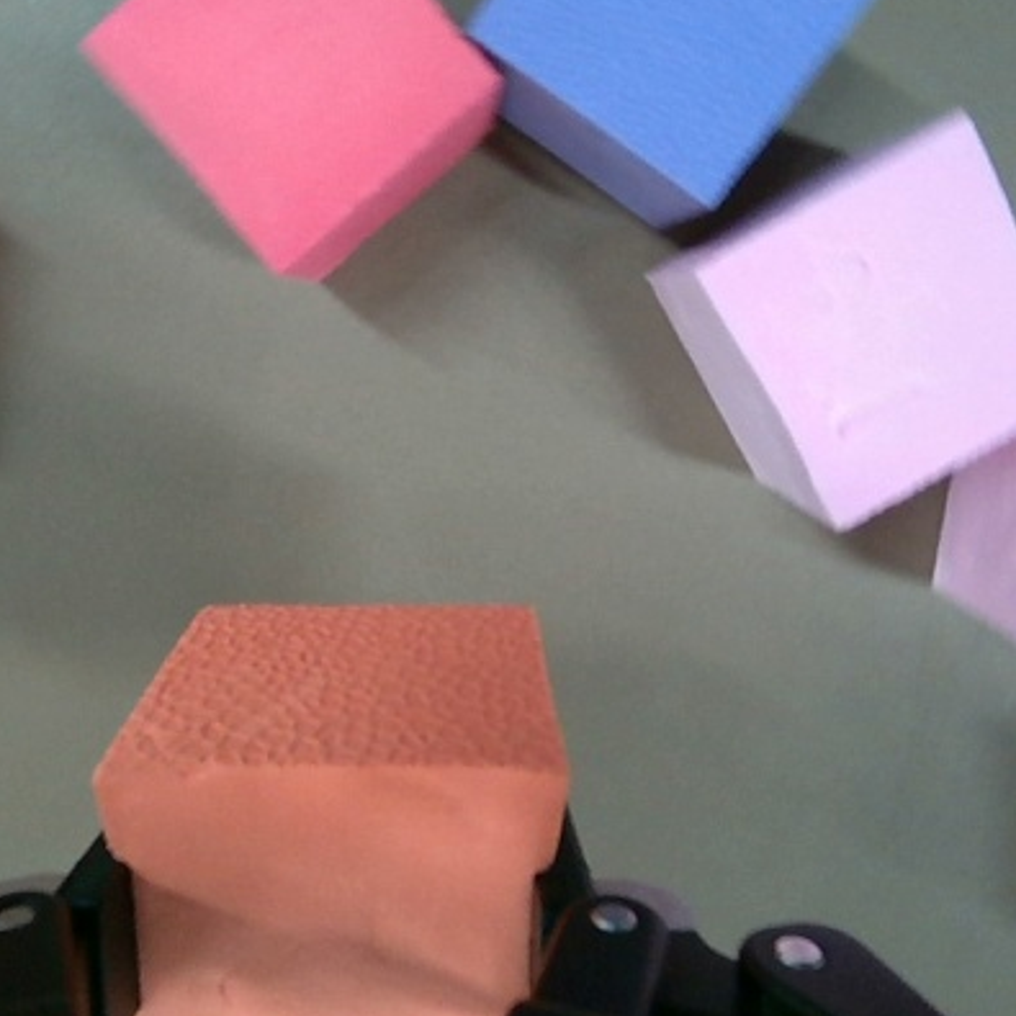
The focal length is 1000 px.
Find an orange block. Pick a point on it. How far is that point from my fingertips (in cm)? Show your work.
Where the fingertips would meet: pixel (346, 863), depth ≈ 16.4 cm
Orange block: pixel (330, 785), depth ≈ 12.8 cm
Forward = object depth - fingertip depth = 12.8 - 16.4 = -3.6 cm
Right of the fingertips ≈ 0.0 cm
Down from the fingertips ≈ -2.4 cm
Distance = sqrt(forward^2 + right^2 + down^2) = sqrt((-3.6)^2 + 0.0^2 + (-2.4)^2) = 4.3 cm
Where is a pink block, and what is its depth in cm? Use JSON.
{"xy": [284, 52], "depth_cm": 19.7}
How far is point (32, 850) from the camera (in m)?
0.301
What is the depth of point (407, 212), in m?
0.259
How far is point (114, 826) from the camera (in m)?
0.130
